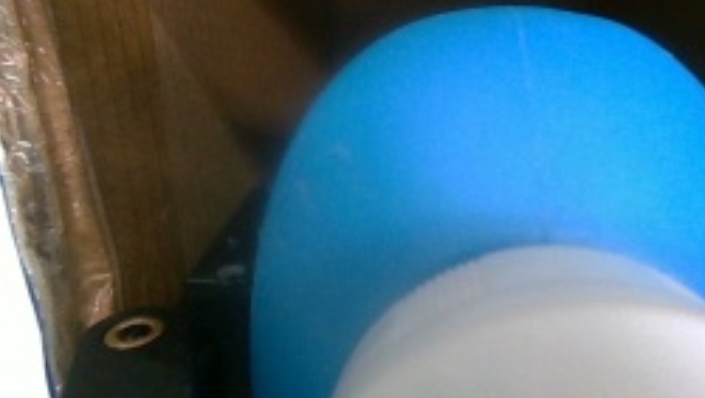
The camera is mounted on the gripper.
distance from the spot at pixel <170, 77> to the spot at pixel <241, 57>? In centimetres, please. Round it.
3
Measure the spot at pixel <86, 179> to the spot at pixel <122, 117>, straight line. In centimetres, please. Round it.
1
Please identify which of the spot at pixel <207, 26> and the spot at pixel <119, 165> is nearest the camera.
spot at pixel <119, 165>
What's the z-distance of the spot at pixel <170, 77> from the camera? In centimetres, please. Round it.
9
